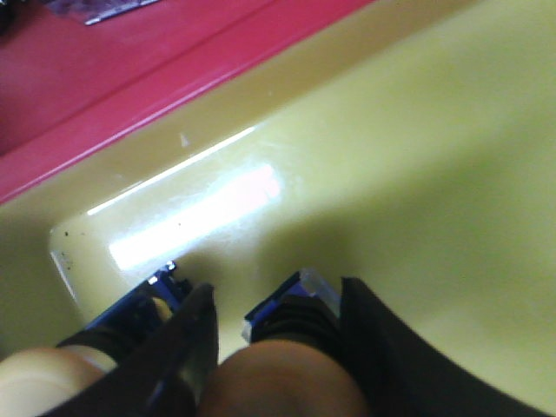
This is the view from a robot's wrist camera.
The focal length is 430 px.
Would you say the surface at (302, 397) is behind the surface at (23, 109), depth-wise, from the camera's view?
no
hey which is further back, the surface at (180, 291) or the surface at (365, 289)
the surface at (180, 291)
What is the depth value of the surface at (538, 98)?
approx. 16 cm
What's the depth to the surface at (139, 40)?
approx. 17 cm
